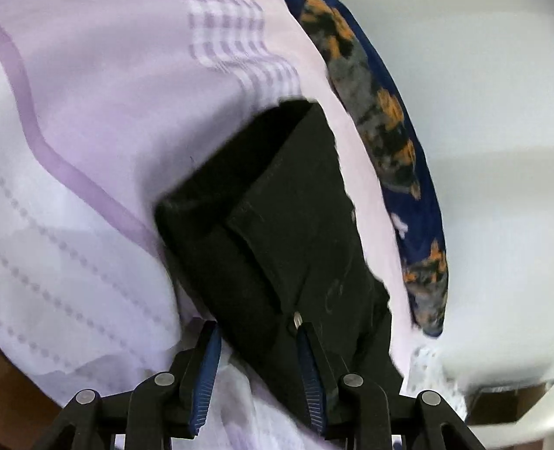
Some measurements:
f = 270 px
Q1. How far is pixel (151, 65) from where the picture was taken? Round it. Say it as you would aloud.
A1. Twelve centimetres

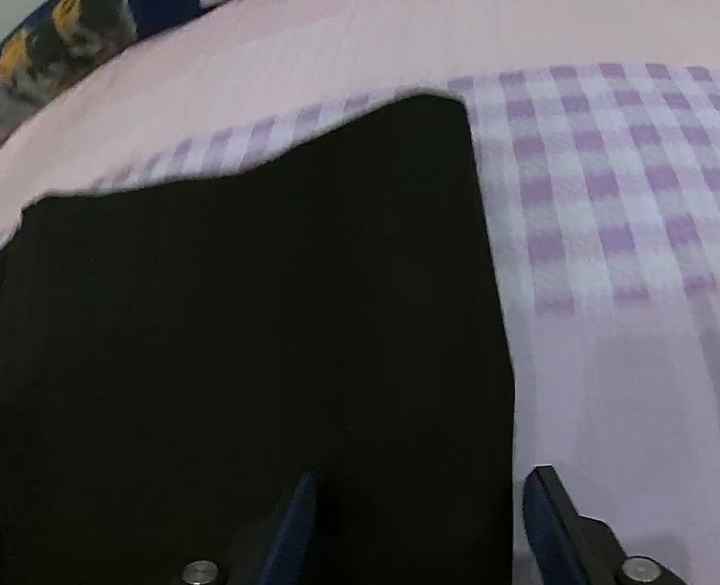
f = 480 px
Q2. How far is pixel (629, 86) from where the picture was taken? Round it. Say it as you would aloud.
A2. Nineteen centimetres

